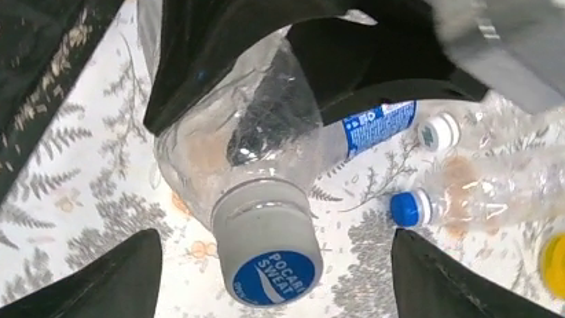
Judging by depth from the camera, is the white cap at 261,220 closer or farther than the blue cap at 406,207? closer
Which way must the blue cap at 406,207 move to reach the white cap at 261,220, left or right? left
